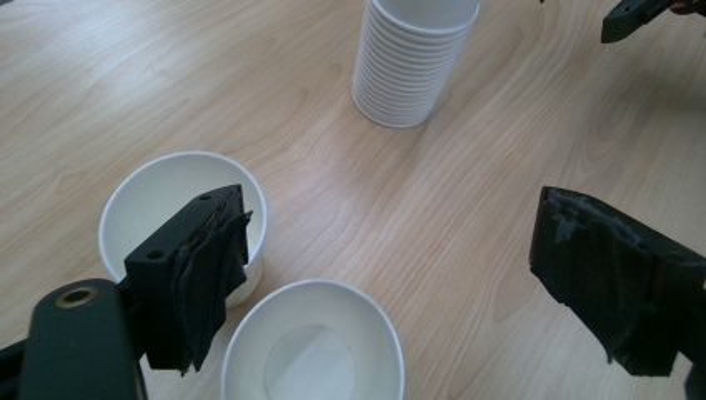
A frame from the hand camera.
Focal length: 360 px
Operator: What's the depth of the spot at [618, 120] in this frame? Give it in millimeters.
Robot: 335
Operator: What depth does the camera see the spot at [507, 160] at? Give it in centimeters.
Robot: 29.9
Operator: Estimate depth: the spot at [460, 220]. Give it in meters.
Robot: 0.269
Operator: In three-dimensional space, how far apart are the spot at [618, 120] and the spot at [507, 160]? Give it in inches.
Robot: 5.2
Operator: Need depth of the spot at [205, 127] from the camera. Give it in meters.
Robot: 0.279
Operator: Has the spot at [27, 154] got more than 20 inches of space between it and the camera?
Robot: No
